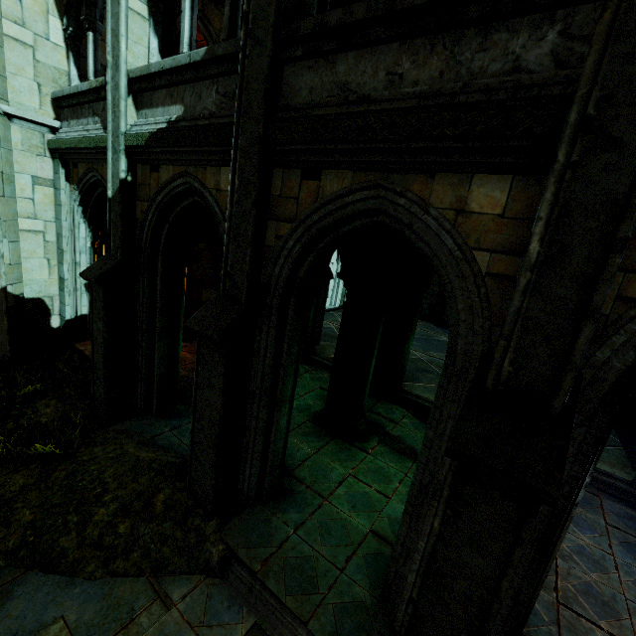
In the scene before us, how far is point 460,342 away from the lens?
2.87m

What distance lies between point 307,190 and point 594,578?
6.70 meters

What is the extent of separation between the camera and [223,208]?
436 cm

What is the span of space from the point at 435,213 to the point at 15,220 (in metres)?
8.68

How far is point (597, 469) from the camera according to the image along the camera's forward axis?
22.8ft

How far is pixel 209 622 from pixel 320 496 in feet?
7.16

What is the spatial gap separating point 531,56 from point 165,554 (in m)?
6.27

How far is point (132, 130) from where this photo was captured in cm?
503

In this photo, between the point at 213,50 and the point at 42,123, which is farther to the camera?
the point at 42,123

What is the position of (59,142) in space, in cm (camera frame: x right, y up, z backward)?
(-538, 365, -661)

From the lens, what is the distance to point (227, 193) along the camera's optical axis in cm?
428

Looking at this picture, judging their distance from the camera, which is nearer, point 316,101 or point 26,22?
point 316,101

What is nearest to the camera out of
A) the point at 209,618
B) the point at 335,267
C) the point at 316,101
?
the point at 316,101

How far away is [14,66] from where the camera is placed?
6.30 meters

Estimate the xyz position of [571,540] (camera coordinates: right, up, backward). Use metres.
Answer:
(4.19, -3.66, -5.24)

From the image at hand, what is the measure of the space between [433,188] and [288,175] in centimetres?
169

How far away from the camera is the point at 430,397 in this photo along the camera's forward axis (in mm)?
9164

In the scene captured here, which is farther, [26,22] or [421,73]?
[26,22]

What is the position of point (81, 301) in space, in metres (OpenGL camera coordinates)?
(-5.82, 0.40, -7.85)

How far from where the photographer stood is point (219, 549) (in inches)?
165

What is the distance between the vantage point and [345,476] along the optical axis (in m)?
5.79

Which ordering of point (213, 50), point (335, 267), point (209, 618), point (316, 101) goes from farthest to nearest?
1. point (335, 267)
2. point (213, 50)
3. point (209, 618)
4. point (316, 101)

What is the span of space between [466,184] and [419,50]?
1.23 metres
